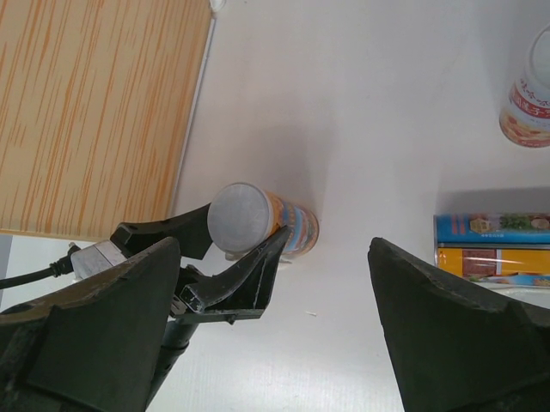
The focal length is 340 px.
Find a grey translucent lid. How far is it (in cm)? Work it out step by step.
Pixel: (241, 212)
Opposite edges: (239, 183), (239, 252)
Apparent span = 252 - 183 = 69 px
Real span: about 6.3 cm
Depth = focal length * real span / apparent span = 340 * 6.3 / 69 = 31.0 cm
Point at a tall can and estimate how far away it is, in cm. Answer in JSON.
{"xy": [524, 119], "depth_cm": 29.2}
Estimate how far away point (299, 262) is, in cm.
42.1
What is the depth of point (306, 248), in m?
0.399
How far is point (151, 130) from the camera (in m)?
0.454
